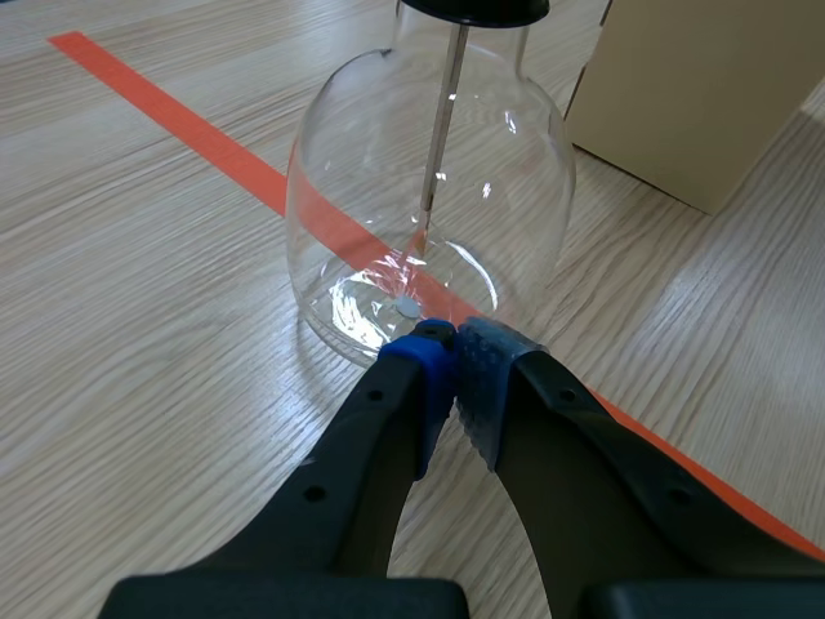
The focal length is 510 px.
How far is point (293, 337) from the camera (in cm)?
19.3
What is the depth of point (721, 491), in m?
0.17
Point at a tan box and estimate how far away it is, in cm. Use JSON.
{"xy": [691, 84], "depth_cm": 23.8}
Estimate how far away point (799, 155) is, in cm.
31.8
